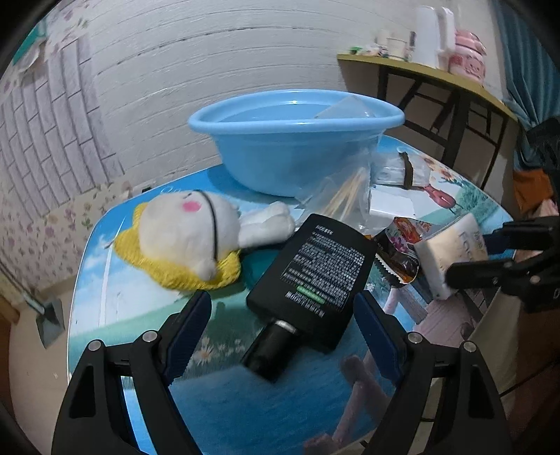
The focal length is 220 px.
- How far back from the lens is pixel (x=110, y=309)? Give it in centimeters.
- 14.2 cm
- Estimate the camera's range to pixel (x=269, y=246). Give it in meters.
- 0.170 m
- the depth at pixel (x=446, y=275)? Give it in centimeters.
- 11.4 cm
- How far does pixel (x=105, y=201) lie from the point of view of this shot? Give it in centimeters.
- 63.2 cm
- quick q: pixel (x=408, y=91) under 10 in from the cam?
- no
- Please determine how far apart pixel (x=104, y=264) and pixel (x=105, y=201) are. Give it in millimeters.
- 686 mm
